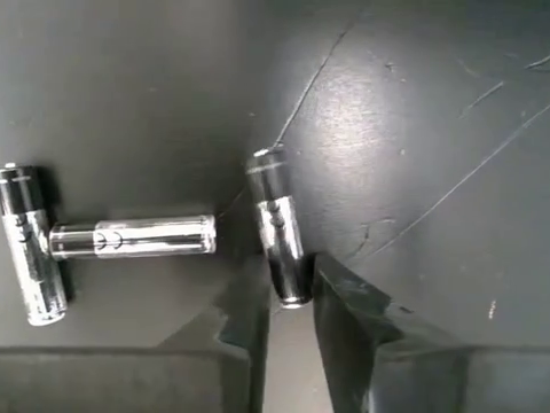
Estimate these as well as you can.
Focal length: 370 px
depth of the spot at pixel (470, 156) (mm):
107
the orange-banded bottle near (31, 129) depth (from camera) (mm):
No orange-banded bottle in view
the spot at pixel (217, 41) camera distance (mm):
95
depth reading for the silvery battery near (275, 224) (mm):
102
